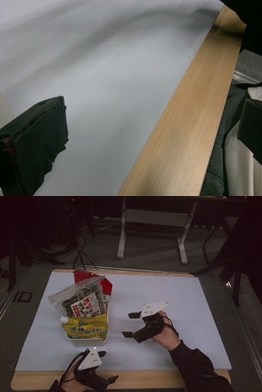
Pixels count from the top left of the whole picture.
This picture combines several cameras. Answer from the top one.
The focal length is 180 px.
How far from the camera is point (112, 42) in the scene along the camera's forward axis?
0.746 feet

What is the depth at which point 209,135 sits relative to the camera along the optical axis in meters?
0.18

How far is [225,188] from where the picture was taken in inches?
6.31

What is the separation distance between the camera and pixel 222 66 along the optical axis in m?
0.25

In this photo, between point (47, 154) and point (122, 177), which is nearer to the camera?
point (47, 154)

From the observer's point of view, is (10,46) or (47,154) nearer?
(47,154)

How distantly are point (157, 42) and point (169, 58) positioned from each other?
1.29 inches

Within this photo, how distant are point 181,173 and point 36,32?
0.23 metres

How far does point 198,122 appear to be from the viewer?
188 mm

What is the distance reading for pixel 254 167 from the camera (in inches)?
6.14

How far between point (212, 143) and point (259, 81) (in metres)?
1.16

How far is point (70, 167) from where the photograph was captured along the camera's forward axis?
0.13m

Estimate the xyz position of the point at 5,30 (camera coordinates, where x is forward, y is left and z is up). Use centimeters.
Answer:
(22.0, 15.2, 8.2)

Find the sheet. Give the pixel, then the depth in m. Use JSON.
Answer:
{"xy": [97, 81], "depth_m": 0.183}

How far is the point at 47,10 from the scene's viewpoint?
0.26 meters

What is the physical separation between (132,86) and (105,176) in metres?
0.09

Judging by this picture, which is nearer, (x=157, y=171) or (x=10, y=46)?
(x=157, y=171)

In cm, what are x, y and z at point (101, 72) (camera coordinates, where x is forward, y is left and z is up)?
(19.2, 3.1, 2.7)
